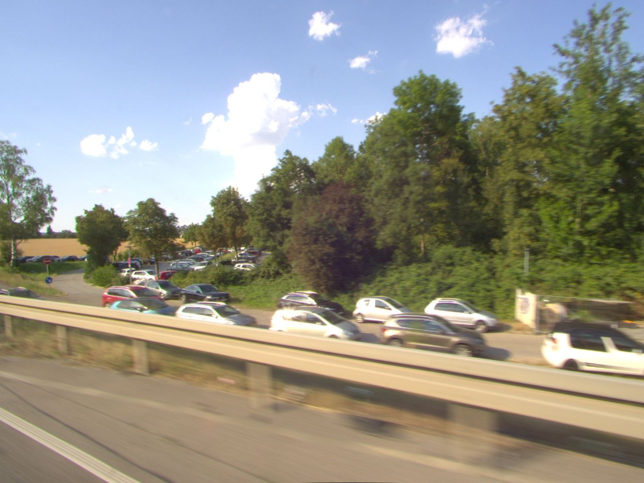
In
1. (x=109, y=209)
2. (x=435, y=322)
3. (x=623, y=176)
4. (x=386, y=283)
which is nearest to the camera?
(x=435, y=322)

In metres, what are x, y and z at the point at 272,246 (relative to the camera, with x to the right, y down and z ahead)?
(-4.64, 0.50, 37.82)

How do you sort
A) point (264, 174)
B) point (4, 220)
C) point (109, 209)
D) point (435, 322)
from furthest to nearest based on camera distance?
point (109, 209) > point (4, 220) > point (264, 174) > point (435, 322)

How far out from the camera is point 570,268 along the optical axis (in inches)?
994

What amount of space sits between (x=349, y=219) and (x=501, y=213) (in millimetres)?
14633

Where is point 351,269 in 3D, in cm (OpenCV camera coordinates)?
(218, 190, 2829)

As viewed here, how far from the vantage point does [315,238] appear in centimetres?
2746

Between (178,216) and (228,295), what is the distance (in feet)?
54.6

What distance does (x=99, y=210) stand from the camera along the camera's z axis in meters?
61.4

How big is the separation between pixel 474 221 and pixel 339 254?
12.6 metres

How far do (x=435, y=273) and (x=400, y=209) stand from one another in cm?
558

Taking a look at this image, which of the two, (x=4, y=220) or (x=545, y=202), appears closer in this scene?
(x=545, y=202)

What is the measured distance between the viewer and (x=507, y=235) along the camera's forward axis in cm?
3008

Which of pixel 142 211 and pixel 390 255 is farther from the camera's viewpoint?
pixel 142 211

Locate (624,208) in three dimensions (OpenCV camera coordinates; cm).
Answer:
(2233, -236, 2786)

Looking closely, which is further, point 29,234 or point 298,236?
point 29,234

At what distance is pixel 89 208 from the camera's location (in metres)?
61.2

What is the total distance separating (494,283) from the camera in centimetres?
2514

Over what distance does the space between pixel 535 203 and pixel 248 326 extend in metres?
23.3

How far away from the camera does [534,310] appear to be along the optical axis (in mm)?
22579

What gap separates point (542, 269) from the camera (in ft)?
87.7

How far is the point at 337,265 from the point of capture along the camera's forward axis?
27888 mm

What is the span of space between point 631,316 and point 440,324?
54.0ft
